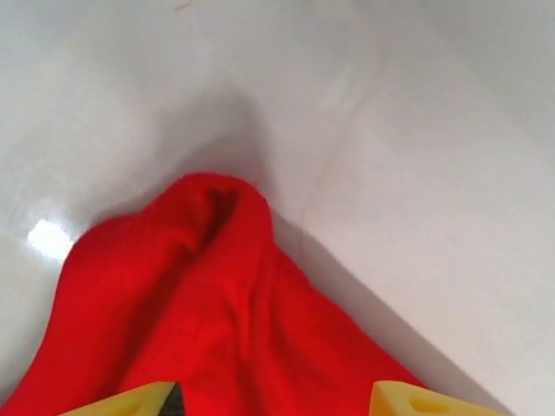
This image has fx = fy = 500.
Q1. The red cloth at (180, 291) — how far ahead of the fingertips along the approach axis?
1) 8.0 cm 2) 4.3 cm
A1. 2)

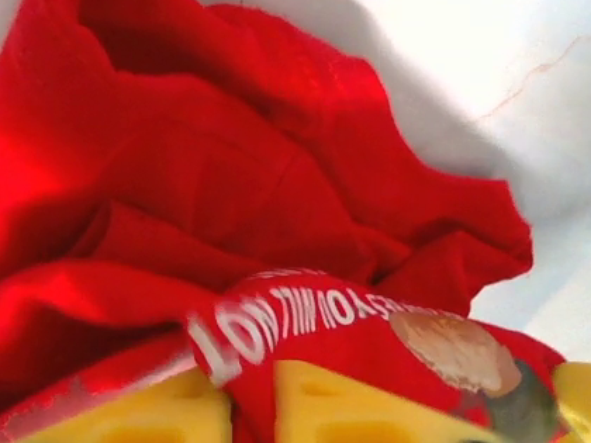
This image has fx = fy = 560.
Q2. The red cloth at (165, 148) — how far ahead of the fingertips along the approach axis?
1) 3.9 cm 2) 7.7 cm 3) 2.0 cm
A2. 1)

